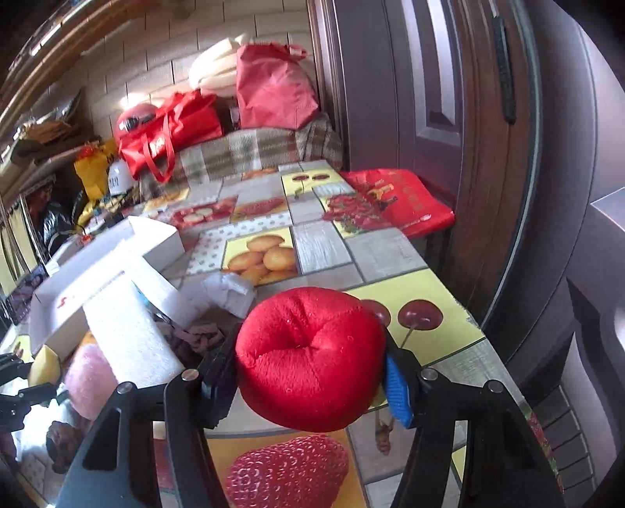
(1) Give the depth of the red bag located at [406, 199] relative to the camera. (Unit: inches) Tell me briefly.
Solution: Estimated at 24 inches.
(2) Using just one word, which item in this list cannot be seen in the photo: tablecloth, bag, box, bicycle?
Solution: Bicycle
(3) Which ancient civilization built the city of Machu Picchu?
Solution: The Inca
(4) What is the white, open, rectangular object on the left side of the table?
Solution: It is an open white box.
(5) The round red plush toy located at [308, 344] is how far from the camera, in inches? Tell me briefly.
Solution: Depth: 4 inches.
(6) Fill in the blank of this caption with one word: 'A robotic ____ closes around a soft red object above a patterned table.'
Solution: Gripper
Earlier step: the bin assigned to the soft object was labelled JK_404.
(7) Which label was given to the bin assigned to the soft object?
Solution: JK_404
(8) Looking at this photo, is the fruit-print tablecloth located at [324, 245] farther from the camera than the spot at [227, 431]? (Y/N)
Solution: Y
